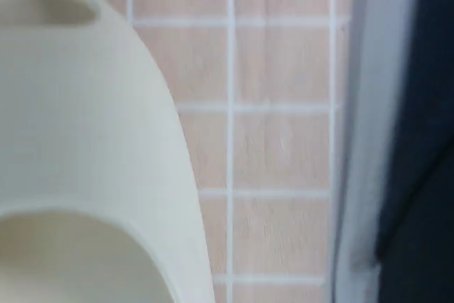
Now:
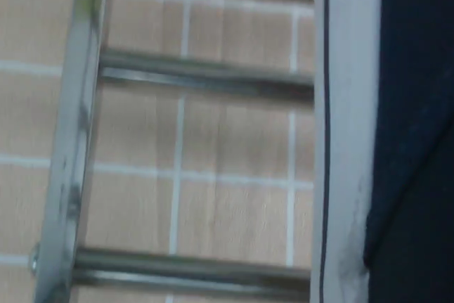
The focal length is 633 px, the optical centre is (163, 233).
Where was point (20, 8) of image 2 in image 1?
out of view
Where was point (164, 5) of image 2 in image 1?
out of view
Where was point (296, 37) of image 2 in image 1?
out of view
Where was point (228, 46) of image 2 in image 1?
out of view
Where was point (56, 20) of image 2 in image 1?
out of view
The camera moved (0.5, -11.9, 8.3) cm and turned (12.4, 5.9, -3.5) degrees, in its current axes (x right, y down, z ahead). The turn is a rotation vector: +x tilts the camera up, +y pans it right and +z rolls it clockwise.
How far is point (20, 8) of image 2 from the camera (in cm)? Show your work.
Same point in image 1: out of view, so can't triangulate
Estimated depth ≈ 28.0 cm
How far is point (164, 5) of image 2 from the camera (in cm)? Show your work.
Same point in image 1: out of view, so can't triangulate
Estimated depth ≈ 28.6 cm
